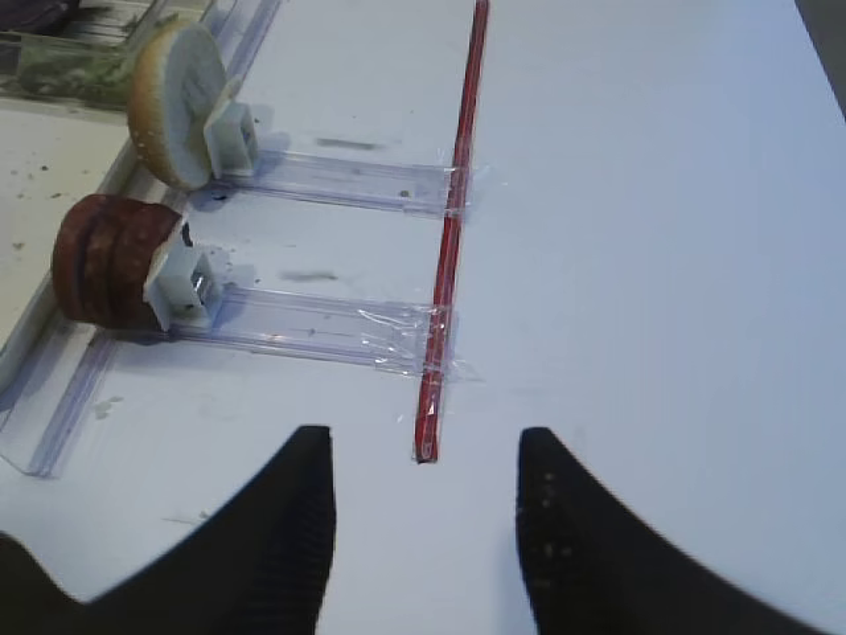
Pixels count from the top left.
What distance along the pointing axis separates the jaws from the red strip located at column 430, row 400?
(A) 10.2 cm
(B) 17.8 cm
(B) 17.8 cm

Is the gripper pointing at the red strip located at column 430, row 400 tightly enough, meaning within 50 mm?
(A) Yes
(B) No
(B) No

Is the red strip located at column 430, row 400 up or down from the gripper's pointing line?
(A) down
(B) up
(A) down

